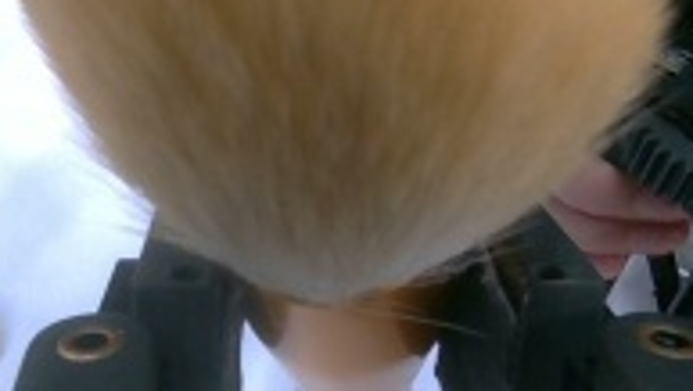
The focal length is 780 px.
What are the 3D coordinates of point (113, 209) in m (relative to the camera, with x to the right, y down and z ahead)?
(-0.089, 0.005, 0.289)

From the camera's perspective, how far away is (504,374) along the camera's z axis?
0.081 metres

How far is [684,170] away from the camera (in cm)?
14.8

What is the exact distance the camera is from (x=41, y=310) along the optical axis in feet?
0.824

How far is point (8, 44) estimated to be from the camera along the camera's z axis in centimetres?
33.1

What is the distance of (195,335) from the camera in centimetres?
7.7

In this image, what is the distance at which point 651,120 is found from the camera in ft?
0.508

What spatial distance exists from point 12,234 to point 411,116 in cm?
24.6

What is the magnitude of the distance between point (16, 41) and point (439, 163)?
0.324 meters

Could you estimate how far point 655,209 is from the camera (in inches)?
7.05

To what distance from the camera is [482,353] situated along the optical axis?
86mm

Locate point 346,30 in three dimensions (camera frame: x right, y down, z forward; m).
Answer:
(0.000, -0.011, 0.051)

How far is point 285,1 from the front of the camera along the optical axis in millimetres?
49

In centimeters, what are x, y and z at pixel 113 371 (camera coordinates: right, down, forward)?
(-2.0, 1.5, 6.6)
